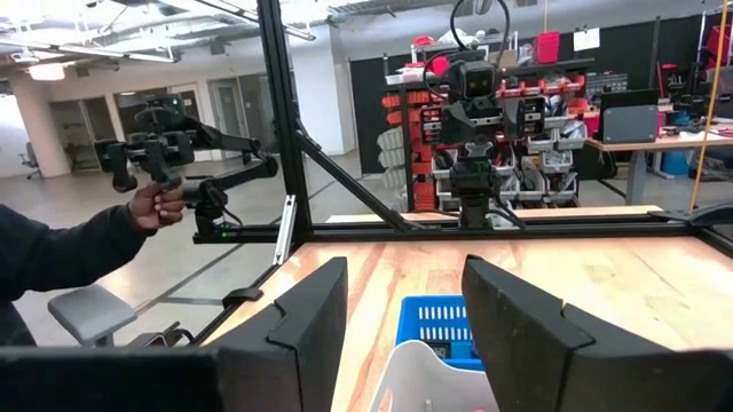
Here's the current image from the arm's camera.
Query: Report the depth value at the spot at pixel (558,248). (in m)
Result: 0.62 metres
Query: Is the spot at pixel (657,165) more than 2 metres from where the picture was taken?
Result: yes
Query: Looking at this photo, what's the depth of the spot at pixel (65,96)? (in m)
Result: 4.65 metres
